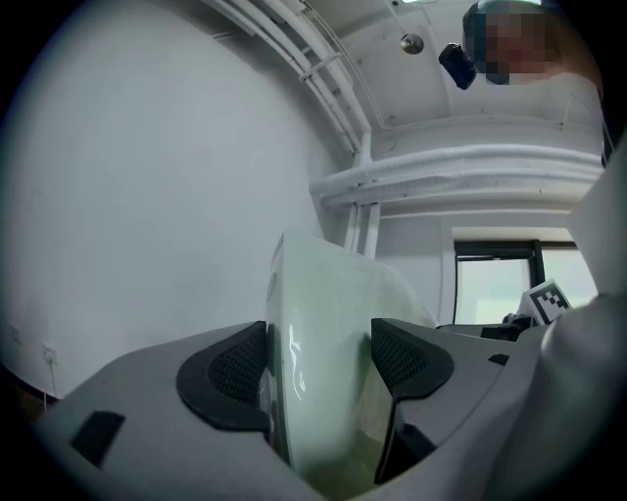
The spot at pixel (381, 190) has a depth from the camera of 106.3 cm.
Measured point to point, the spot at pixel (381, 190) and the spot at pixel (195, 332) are 154.8 cm apart.
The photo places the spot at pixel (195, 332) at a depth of 60.3 cm.
